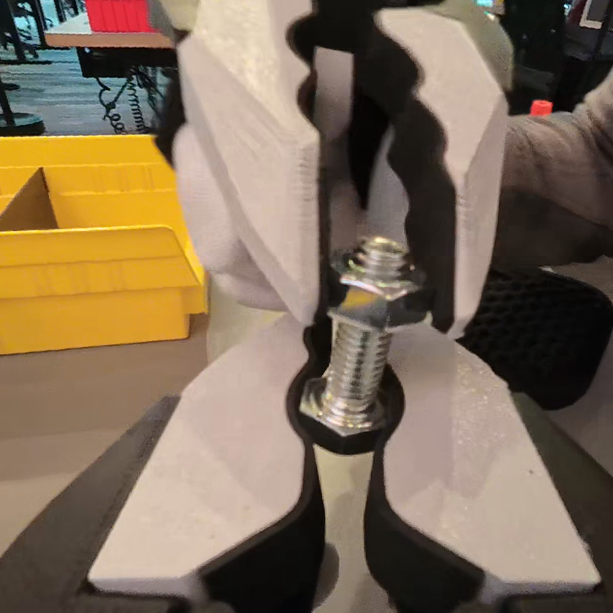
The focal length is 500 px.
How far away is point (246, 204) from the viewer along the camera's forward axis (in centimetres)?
8.3

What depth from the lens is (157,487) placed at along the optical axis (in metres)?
0.075

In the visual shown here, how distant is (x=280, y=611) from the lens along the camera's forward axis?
0.730 feet

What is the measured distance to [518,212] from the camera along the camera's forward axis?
32.6cm

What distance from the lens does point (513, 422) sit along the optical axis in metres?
0.083

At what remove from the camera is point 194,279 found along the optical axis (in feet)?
1.201

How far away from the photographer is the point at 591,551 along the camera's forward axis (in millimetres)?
60

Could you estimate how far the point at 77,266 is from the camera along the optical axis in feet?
1.144

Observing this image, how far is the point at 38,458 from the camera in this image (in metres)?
0.306
